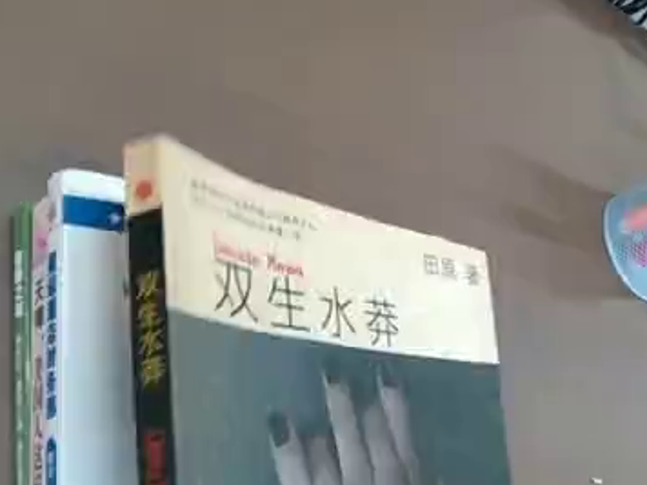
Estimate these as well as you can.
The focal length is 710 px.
**In this picture, how far from the camera is the point at (609,402)?**
0.427 m

**Along the viewing direction, how far away is the point at (384,258)?**
0.258 m

**closest to cam between the point at (618,424) and the point at (188,336)?**
The point at (188,336)

**Is the point at (277,108) farther from the camera than the point at (560,360), or is it the other way around?**
The point at (560,360)

**Compute the depth of the point at (168,86) in camera coordinates.**
0.304 m

